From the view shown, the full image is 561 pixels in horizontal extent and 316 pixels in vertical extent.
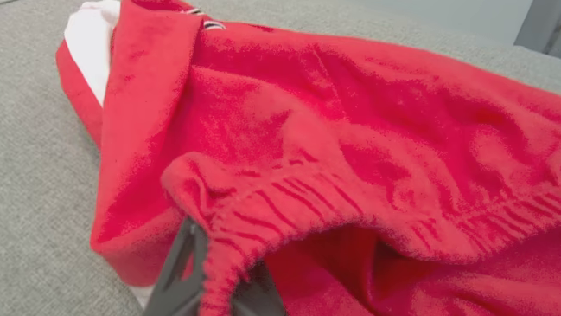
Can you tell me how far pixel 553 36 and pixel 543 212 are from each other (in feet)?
1.739

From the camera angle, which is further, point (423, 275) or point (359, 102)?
point (359, 102)

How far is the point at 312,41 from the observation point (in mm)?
177

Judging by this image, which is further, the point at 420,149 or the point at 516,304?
the point at 420,149

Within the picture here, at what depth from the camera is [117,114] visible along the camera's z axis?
15.1 centimetres

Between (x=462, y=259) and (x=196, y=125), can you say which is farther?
(x=196, y=125)

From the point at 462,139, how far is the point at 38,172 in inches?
7.03

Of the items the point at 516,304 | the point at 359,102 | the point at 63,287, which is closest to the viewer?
the point at 516,304

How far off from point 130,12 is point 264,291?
5.94 inches

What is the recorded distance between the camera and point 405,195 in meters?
0.136

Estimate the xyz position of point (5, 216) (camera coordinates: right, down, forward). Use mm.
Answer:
(-121, 25, 168)

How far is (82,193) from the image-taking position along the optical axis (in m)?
0.180

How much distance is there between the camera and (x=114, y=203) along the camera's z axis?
130 millimetres

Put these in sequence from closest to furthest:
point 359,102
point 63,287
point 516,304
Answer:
point 516,304 < point 63,287 < point 359,102

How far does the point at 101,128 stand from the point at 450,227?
4.70 inches

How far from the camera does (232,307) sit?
0.073 m

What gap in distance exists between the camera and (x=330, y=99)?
17.4 cm

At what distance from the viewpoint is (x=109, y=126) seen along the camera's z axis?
148mm

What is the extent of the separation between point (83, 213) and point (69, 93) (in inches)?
2.19

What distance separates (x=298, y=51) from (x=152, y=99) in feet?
0.201

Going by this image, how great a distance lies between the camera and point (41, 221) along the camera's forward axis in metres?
0.168

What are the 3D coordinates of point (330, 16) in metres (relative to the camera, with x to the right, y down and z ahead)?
(0.035, -0.103, 0.331)

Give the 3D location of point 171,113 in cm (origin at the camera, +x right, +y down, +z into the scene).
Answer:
(-4.0, -1.6, 15.3)
